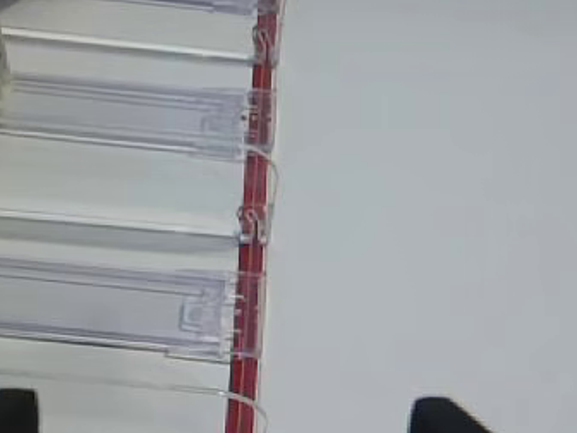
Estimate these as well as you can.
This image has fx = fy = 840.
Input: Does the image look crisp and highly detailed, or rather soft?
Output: Rather soft
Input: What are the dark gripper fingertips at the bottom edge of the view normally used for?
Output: Grasping objects
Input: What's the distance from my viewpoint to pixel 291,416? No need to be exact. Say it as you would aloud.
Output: twelve inches
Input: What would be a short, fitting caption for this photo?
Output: Clear plastic pieces beside a white surface
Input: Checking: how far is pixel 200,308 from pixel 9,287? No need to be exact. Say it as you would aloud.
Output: three inches
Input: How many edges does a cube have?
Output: 12
